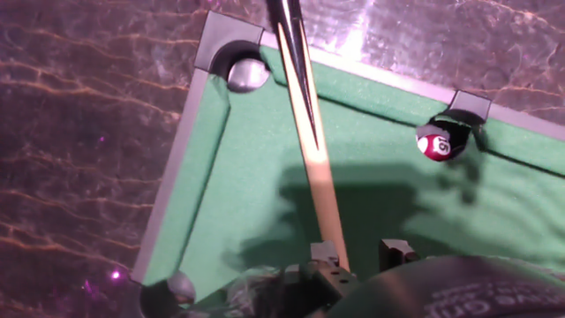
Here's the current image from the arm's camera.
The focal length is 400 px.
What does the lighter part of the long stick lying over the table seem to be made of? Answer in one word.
Wood
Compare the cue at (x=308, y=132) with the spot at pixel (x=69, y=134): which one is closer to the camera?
Going with the cue at (x=308, y=132).
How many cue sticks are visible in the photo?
There is one cue stick.
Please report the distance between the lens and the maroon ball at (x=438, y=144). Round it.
Close to 30 centimeters.
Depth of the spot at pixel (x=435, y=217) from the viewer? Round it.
I'd estimate 28 centimeters.
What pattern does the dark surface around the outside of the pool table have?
It has a marble-like pattern of lighter, wavy veins.
